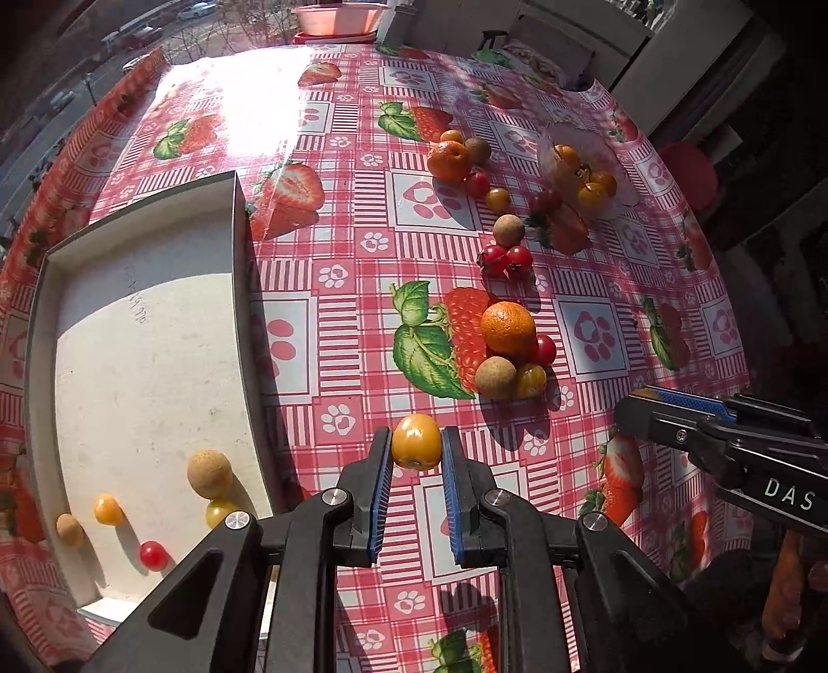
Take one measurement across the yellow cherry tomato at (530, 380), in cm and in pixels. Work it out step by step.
Physical size ≈ 2.1 cm
Edges: (530, 364), (530, 397)
Size in the image = 397 − 364 = 33 px
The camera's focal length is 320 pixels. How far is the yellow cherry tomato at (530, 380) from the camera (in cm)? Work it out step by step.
Distance = focal length × physical size / size in the image = 320 × 2.1 / 33 = 20.4 cm
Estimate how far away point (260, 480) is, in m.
0.16
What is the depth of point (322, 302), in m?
0.20
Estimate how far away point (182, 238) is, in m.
0.18
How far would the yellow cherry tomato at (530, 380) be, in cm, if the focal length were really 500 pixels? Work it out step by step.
Distance = focal length × physical size / size in the image = 500 × 2.1 / 33 = 31.8 cm
